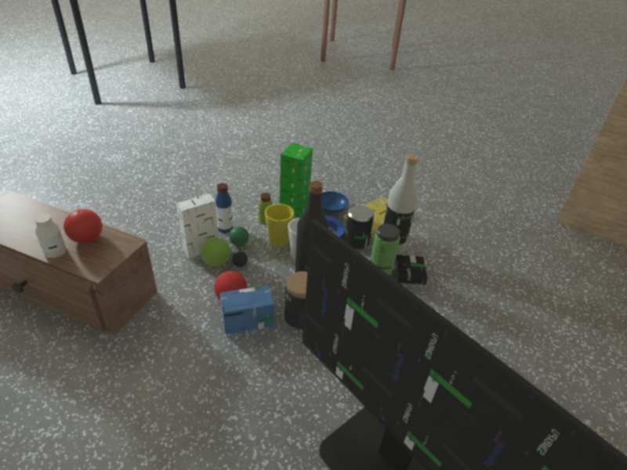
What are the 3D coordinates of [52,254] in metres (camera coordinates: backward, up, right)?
(-1.001, -0.043, -0.562)

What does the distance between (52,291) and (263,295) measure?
46.5 centimetres

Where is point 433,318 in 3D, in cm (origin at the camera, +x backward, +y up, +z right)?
(-60.4, -10.8, 15.6)

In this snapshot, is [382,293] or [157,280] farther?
[157,280]

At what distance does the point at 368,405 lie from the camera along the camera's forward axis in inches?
32.37

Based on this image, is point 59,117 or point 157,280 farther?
point 59,117

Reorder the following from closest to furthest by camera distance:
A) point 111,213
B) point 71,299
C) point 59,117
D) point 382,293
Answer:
point 382,293
point 71,299
point 111,213
point 59,117

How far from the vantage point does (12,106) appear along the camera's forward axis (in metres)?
1.916

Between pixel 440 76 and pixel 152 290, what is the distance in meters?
1.988

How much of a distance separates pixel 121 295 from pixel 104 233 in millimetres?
156

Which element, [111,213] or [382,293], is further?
[111,213]

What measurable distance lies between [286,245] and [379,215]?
0.326m

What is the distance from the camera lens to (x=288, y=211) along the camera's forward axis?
1.321 metres

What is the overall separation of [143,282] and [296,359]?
40.6 centimetres

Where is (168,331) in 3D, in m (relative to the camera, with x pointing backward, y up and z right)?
(-1.079, -0.224, -0.337)

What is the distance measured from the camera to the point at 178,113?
195.9 centimetres

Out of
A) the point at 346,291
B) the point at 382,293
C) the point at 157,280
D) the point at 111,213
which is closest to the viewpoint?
the point at 382,293

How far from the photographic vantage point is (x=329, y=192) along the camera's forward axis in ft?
4.985

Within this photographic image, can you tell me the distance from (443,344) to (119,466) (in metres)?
0.632

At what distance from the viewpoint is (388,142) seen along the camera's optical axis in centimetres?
187.4

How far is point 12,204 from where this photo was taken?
3.748ft

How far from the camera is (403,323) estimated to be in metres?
0.657

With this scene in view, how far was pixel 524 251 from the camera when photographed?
54.70 inches
